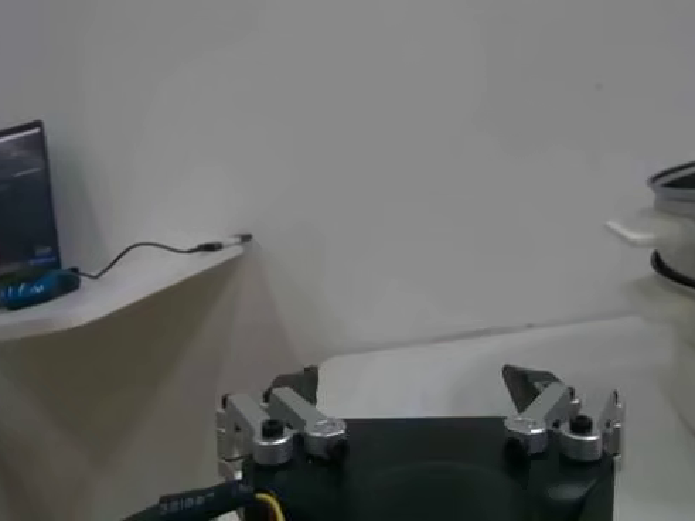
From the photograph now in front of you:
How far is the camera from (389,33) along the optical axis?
0.65 m

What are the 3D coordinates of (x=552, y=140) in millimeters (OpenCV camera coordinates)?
(283, -165, 619)

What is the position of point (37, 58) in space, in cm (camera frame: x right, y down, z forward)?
(-49.8, -32.5, 79.4)

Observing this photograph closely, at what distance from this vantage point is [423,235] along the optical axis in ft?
2.27

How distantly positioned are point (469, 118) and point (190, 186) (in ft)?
1.48

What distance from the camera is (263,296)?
78.1 cm

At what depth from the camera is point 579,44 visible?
586 mm

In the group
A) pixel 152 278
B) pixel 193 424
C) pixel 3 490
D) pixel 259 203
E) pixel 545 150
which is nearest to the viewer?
pixel 152 278

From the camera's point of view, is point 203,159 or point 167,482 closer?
point 203,159

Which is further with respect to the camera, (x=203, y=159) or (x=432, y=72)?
(x=203, y=159)

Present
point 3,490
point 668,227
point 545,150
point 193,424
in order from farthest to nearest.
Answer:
point 3,490
point 193,424
point 545,150
point 668,227

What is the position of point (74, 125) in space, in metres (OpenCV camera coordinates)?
(-0.448, -0.222, 0.804)

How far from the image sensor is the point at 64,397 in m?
0.93

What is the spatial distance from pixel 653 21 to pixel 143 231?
0.81 meters

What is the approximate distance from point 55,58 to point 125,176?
0.21 metres

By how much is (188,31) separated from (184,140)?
160mm

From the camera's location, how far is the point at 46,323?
1.523 ft

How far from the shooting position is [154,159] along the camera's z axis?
779 mm

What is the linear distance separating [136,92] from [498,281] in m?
0.64

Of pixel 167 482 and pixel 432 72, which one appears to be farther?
pixel 167 482

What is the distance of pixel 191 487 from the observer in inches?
35.50

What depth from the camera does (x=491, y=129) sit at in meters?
0.64

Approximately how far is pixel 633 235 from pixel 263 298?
1.892 feet
